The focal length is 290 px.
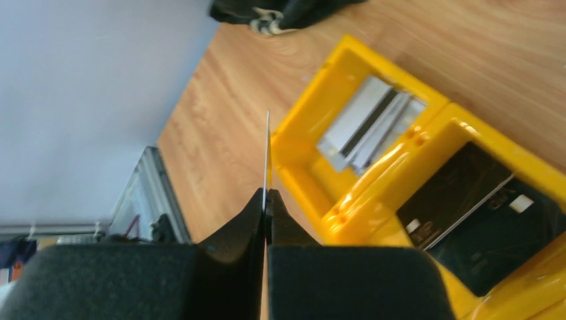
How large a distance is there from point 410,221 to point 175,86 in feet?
1.88

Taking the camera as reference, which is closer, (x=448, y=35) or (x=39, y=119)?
(x=448, y=35)

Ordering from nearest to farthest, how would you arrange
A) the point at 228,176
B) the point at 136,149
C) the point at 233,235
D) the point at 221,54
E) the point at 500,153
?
1. the point at 233,235
2. the point at 500,153
3. the point at 228,176
4. the point at 221,54
5. the point at 136,149

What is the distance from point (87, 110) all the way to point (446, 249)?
2.208 feet

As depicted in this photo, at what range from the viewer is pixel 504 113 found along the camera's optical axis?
0.794 feet

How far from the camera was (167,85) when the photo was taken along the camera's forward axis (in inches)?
25.26

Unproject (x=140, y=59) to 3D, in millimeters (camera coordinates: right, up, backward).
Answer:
(-283, 201, -578)

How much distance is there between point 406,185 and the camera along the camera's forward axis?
0.797 ft

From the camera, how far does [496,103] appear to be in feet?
0.81

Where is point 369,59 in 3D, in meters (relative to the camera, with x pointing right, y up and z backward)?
(0.078, 0.087, -0.250)

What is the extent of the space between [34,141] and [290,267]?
29.60 inches

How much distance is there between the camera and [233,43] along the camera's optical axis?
1.755 feet

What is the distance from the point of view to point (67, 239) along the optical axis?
0.75 metres

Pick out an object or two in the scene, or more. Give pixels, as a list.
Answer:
- white credit card (267, 150)

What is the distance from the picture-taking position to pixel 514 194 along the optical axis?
20.9 cm

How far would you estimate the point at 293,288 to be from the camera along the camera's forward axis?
1.21 inches

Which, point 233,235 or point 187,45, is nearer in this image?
point 233,235

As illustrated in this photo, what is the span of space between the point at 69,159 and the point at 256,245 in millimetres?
743
